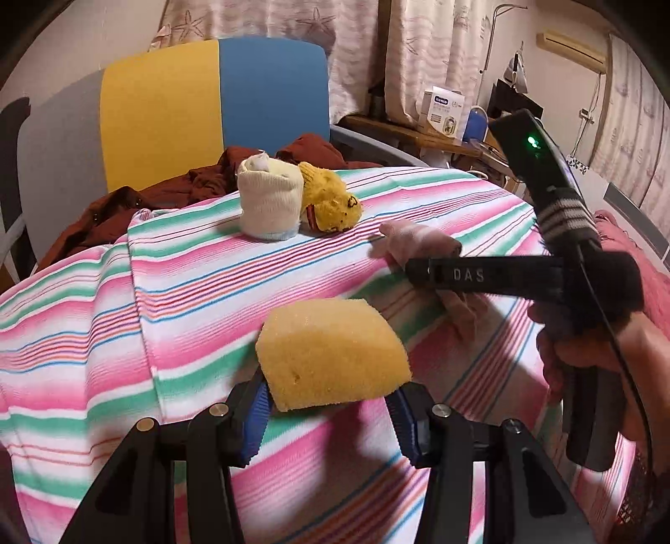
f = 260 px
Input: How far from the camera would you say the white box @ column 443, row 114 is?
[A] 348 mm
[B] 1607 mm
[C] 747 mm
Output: C
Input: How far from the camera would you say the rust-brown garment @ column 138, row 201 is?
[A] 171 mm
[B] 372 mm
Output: B
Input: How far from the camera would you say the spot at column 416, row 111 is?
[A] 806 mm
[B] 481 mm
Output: A
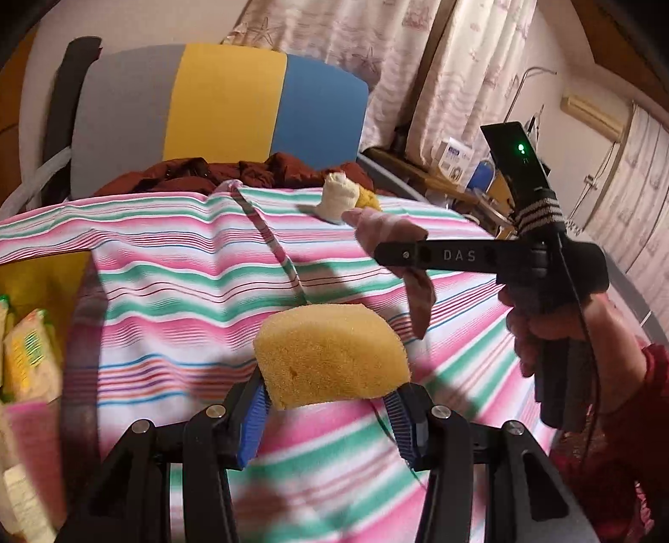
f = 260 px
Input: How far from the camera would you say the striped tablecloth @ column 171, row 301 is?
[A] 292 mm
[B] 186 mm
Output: B
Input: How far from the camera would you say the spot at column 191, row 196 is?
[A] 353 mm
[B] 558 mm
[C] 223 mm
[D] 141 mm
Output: A
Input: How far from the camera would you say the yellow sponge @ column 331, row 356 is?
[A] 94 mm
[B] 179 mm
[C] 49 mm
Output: A
